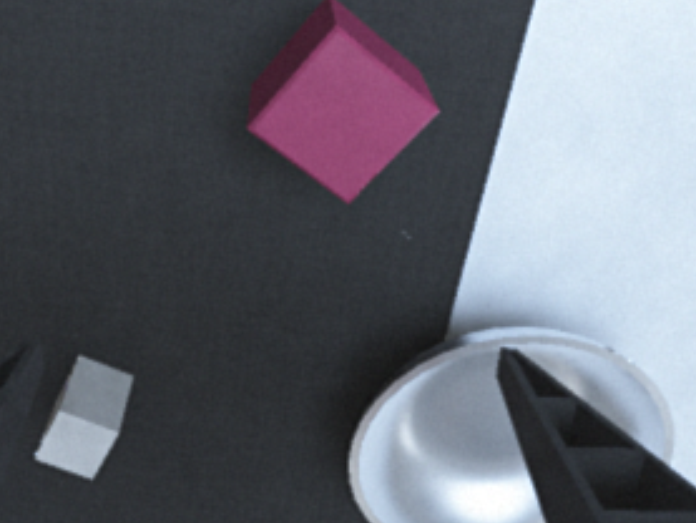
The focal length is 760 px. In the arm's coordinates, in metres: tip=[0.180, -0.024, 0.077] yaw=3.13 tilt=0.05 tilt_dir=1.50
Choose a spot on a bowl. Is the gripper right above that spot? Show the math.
Bowl: at (466, 448)
Where the gripper would land: (272, 210)
Offset right in the image ≈ 0.070 m
Offset up in the image ≈ -0.093 m
Image right, in the arm's axes = (cos(yaw), sin(yaw)) = (cos(3.13), sin(3.13)) = (-1.000, 0.012)
Image up, in the arm's axes = (-sin(yaw), cos(yaw)) = (-0.012, -1.000)
Move = offset right × image right + offset up × image up = 0.070 × (-1.000, 0.012) + (-0.093) × (-0.012, -1.000) = (-0.069, 0.094) m
Goal = tip + move = (0.180, -0.024) + (-0.069, 0.094) = (0.111, 0.070) m
Length of the move = √((-0.069)² + 0.094²) = 0.117 m
Lined up (within 0.02 m)? 0.117 ≥ 0.02, so no
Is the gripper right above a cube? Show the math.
Cube: at (340, 101)
Where the gripper would land: (272, 210)
Offset right in the image ≈ 0.015 m
Offset up in the image ≈ 0.048 m
Image right, in the arm's axes = (cos(yaw), sin(yaw)) = (cos(3.13), sin(3.13)) = (-1.000, 0.012)
Image up, in the arm's axes = (-sin(yaw), cos(yaw)) = (-0.012, -1.000)
Move = offset right × image right + offset up × image up = 0.015 × (-1.000, 0.012) + 0.048 × (-0.012, -1.000) = (-0.016, -0.048) m
Goal = tip + move = (0.180, -0.024) + (-0.016, -0.048) = (0.164, -0.072) m
Length of the move = √((-0.016)² + (-0.048)²) = 0.051 m
Lined up (within 0.02 m)? 0.051 ≥ 0.02, so no
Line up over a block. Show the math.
Block: at (86, 418)
Where the gripper would land: (272, 210)
Offset right in the image ≈ -0.057 m
Offset up in the image ≈ -0.061 m
Image right, in the arm's axes = (cos(yaw), sin(yaw)) = (cos(3.13), sin(3.13)) = (-1.000, 0.012)
Image up, in the arm's axes = (-sin(yaw), cos(yaw)) = (-0.012, -1.000)
Move = offset right × image right + offset up × image up = -0.057 × (-1.000, 0.012) + (-0.061) × (-0.012, -1.000) = (0.058, 0.060) m
Goal = tip + move = (0.180, -0.024) + (0.058, 0.060) = (0.238, 0.036) m
Length of the move = √(0.058² + 0.060²) = 0.083 m
Lined up already (within 0.02 m)? 0.083 ≥ 0.02, so no
